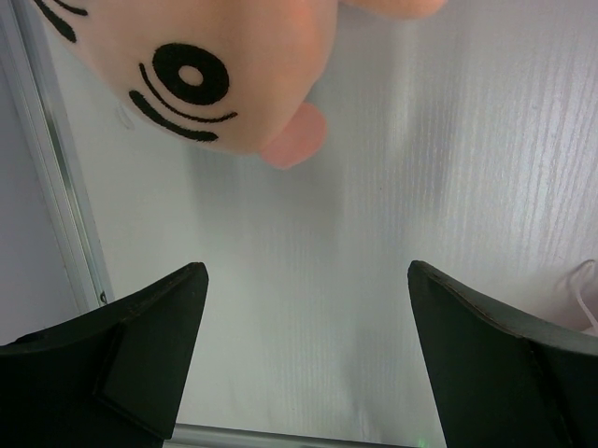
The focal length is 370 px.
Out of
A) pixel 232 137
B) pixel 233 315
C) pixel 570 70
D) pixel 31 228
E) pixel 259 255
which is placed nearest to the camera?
pixel 232 137

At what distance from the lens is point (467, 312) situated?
92 mm

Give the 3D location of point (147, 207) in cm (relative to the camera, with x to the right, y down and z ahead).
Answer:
(-9.8, -1.1, 22.7)

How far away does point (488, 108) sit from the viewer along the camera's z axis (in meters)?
0.179

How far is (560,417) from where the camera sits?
0.062m

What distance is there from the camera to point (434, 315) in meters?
0.116

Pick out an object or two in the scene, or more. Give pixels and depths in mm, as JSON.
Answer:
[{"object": "peach-faced doll", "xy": [215, 65], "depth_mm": 111}]

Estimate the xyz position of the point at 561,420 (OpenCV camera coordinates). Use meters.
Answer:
(0.044, 0.034, 0.062)

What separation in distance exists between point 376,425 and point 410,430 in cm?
2.5

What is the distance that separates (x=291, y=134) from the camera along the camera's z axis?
0.481 feet

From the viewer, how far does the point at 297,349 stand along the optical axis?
252mm

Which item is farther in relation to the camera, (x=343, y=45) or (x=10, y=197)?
(x=10, y=197)

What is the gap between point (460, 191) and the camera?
7.70 inches

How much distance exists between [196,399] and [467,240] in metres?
0.233

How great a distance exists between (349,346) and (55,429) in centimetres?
19.9

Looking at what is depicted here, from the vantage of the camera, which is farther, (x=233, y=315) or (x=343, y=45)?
(x=233, y=315)

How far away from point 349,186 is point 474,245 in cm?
7.8

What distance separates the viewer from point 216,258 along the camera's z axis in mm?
233
